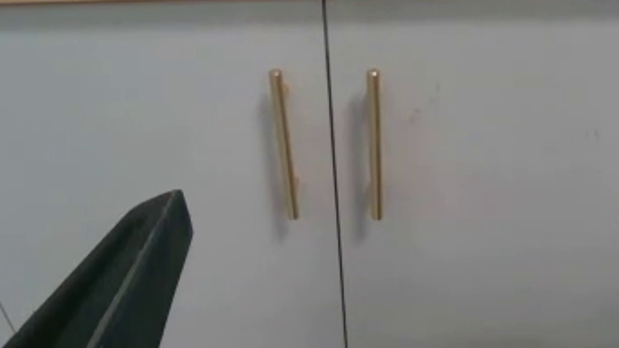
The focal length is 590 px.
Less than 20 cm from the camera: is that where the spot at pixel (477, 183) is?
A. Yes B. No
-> B
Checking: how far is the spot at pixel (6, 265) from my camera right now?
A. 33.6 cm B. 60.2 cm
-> B
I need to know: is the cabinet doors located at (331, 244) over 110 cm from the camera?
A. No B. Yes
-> A
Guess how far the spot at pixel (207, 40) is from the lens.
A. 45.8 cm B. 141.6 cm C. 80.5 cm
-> A
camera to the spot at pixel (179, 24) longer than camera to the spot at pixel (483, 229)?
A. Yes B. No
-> B
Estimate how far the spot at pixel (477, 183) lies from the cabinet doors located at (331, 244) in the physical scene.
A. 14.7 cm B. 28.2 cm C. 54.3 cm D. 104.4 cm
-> A
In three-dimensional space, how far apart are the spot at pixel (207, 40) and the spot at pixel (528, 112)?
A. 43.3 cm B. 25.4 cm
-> B
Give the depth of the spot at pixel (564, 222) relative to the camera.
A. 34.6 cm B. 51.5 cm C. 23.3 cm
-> B
